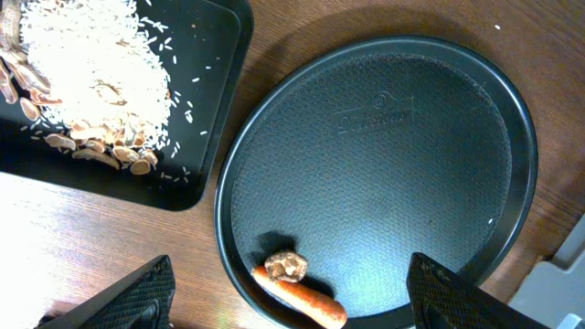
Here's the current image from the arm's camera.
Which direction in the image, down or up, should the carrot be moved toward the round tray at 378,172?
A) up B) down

A

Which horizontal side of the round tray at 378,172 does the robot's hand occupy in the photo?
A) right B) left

B

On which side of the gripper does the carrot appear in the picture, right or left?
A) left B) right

B

